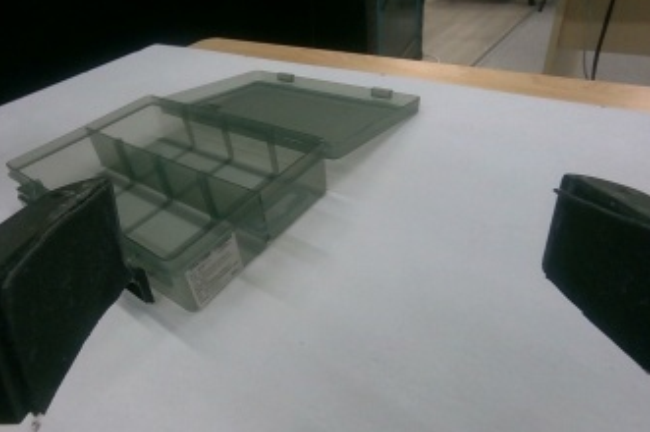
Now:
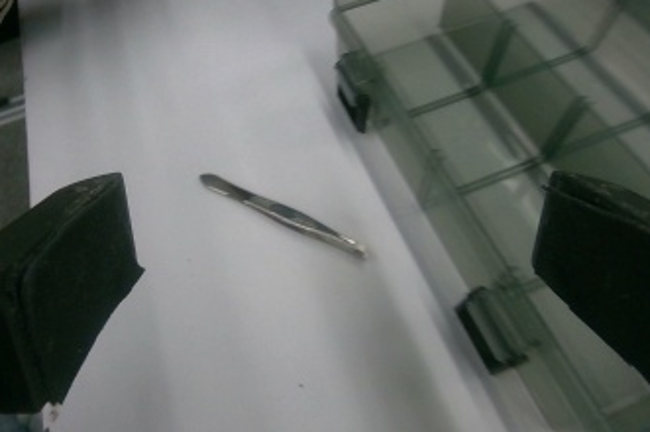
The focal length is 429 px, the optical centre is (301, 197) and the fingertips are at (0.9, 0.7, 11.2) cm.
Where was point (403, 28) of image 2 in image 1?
[75, 172]
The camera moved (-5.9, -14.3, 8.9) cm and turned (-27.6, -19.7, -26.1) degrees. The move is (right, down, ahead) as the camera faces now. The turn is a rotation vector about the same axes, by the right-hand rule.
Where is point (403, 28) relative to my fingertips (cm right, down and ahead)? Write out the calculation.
In image 1: (75, 172)
Lens distortion: small
Corrected for the turn = (75, 172) rotated by (27.6, 19.7, 26.1) degrees = (297, -118)
Disparity in y = -118 - 28 = -146 px
Pixels from centre = -118 - 197 = -315 px
Depth = (focal length * move down - pixels from centre * move ahead) / disparity = (429 * (-14.3) - (-315) * 8.9) / (-146) = (-6134.7 - (-2803.5)) / (-146) = -3331.2 / (-146) = 22.8 cm
Right of the camera = (x - centre x) * depth / focal length = (403 - 301) * 22.8 / 429 = 5.4 cm
Down from the camera = (y - centre y) * depth / focal length = (28 - 197) * 22.8 / 429 = -9.0 cm
From the fingertips = (right, down, depth) - fingertips = (5.4, -9.0, 22.8) - (0.9, 0.7, 11.2) = (4.5, -9.7, 11.6) cm
Between the fingers? no
